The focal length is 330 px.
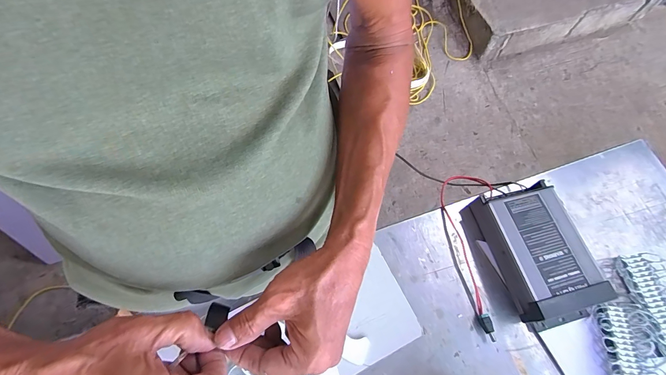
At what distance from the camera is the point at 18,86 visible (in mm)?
162

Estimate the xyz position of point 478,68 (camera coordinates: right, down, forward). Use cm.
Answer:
(71.0, -57.8, 160.3)

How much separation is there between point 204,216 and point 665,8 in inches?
109.14

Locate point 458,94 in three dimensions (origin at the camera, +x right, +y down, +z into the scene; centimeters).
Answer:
(57.9, -43.0, 151.8)

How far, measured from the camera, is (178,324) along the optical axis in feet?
0.791

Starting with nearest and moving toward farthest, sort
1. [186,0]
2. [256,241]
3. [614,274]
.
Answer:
1. [186,0]
2. [256,241]
3. [614,274]

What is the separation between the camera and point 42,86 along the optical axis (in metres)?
0.168

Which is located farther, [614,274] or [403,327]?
[614,274]

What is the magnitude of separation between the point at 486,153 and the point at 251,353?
4.642 ft

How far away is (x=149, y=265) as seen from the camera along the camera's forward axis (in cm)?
25.0

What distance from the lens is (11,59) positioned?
0.151 meters

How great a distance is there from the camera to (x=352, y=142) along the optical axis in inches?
12.24

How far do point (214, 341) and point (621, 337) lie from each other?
51.6 cm

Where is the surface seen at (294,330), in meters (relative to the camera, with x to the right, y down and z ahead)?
(-0.028, 0.106, 0.243)

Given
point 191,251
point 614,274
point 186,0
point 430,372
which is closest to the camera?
point 186,0

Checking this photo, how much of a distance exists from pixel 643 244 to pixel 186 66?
66.4cm

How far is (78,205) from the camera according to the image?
0.746 ft

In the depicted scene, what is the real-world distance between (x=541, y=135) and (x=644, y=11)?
90.2 cm

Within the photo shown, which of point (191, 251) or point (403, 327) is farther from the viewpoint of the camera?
point (403, 327)

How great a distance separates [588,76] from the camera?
1.613 m

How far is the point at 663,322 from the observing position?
449 millimetres

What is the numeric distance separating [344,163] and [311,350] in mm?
159

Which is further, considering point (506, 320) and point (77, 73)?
point (506, 320)
